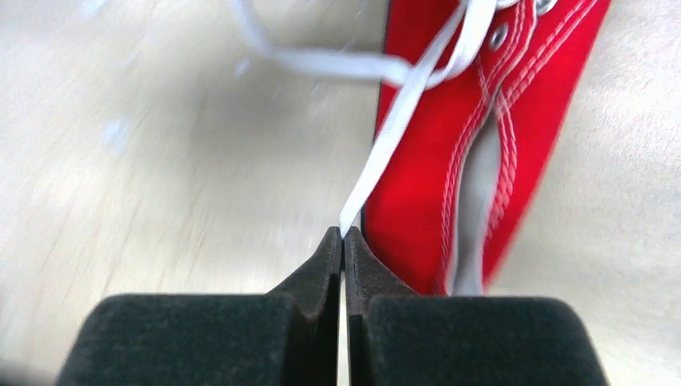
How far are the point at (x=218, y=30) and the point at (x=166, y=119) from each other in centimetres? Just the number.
5.7
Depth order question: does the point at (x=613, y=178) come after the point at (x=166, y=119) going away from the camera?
No
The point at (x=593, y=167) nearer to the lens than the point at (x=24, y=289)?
Yes
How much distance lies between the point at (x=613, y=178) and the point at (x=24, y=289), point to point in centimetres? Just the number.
36.1
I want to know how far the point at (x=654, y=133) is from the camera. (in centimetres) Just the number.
15.3
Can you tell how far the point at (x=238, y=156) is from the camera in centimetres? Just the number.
19.0
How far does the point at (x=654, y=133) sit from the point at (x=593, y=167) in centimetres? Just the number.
2.7
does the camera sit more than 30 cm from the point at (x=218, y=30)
No
